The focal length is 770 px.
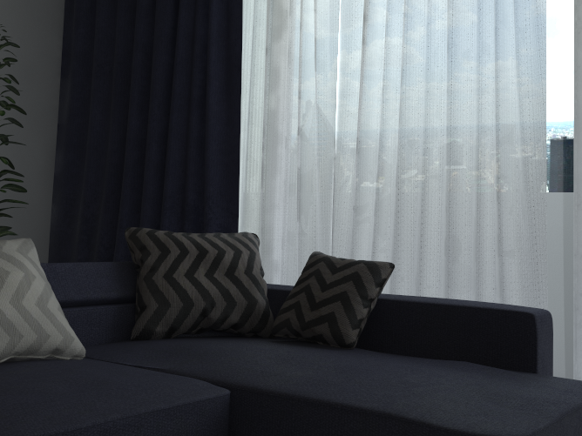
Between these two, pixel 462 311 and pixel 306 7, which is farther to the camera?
pixel 306 7

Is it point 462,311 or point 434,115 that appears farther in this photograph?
point 434,115

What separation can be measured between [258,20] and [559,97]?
177 centimetres

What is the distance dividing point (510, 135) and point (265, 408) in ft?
5.85

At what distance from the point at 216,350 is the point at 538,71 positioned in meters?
1.82

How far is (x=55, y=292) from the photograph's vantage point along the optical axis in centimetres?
288

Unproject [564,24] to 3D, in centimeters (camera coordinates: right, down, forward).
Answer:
(122, -86, 332)

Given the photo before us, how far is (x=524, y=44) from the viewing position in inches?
131

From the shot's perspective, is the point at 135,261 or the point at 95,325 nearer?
the point at 95,325

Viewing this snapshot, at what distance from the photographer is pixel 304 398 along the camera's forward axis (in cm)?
216

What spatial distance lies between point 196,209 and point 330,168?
92 cm

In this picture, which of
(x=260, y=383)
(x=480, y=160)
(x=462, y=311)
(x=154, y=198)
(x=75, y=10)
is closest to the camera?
(x=260, y=383)

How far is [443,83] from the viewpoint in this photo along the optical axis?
11.8 feet

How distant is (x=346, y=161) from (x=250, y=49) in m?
0.96

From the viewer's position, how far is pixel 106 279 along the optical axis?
309 cm

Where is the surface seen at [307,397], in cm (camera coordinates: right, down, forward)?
(5, 49, 216)

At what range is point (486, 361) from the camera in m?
2.72

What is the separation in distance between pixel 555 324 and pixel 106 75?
316cm

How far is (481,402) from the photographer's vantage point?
6.97 feet

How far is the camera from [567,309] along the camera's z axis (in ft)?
10.8

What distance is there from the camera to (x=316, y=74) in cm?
399

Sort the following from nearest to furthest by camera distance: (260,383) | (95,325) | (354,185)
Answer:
(260,383)
(95,325)
(354,185)

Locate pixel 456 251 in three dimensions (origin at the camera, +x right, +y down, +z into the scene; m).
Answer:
(0.75, 0.15, 3.48)
